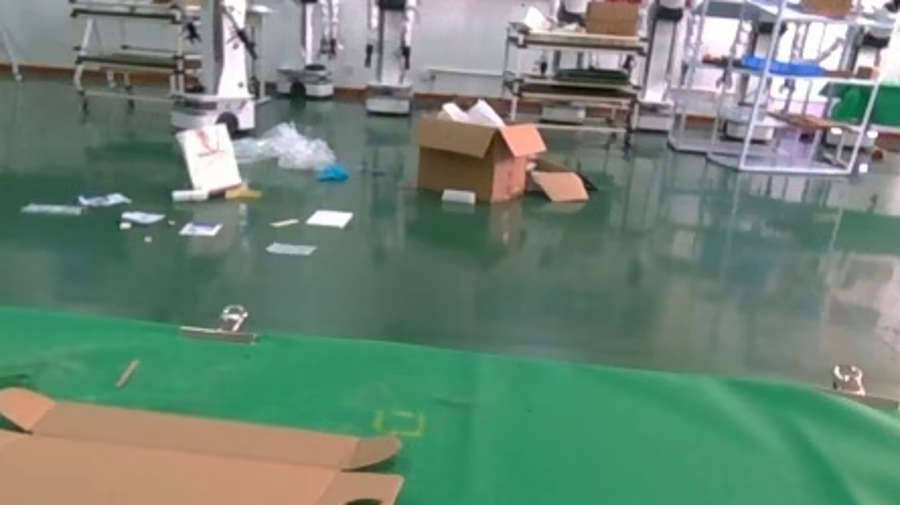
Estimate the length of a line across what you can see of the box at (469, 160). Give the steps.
Physical span: about 55.8 cm
Edge pixels: (420, 156), (525, 165)
Span in pixels = sqrt((525 - 420)^2 + (165 - 156)^2) = 105 px
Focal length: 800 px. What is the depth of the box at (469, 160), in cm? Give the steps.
Depth = focal length * physical span / span in pixels = 800 * 55.8 / 105 = 425.1 cm
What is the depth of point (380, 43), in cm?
561.8
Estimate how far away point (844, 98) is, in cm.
486.5
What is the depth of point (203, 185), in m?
3.877
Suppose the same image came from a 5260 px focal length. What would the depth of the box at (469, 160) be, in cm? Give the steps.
Depth = focal length * physical span / span in pixels = 5260 * 55.8 / 105 = 2795.3 cm
